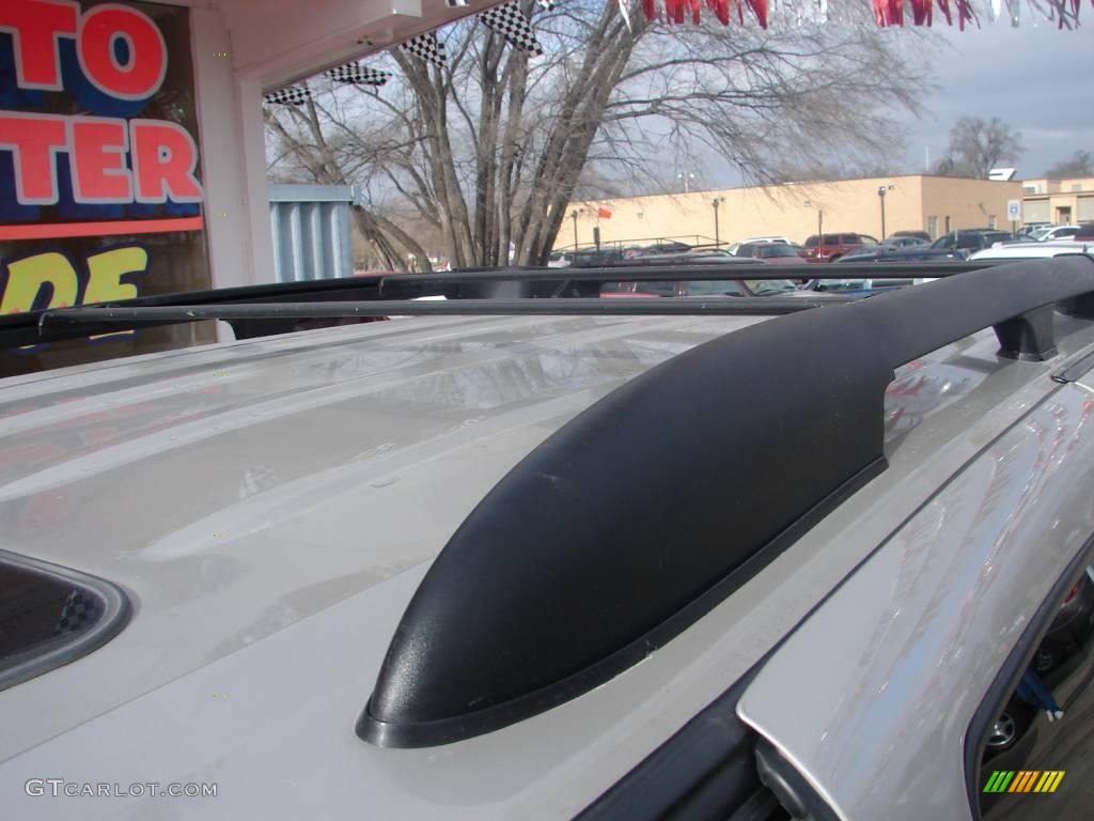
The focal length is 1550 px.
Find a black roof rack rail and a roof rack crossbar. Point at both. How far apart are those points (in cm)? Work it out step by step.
Black roof rack rail: pixel (694, 273), depth: about 229.5 cm
Roof rack crossbar: pixel (459, 307), depth: about 192.6 cm
Gap across the image: about 33.6 cm
Depth gap = 229.5 - 192.6 = 36.9 cm
Distance = sqrt(gap across the image^2 + depth gap^2) = sqrt(33.6^2 + 36.9^2) = 49.9 cm
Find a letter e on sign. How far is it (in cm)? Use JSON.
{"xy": [99, 160], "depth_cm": 416.5}
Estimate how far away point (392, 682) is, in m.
1.512
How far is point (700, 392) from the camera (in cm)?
159.3
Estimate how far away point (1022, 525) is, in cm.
168.6
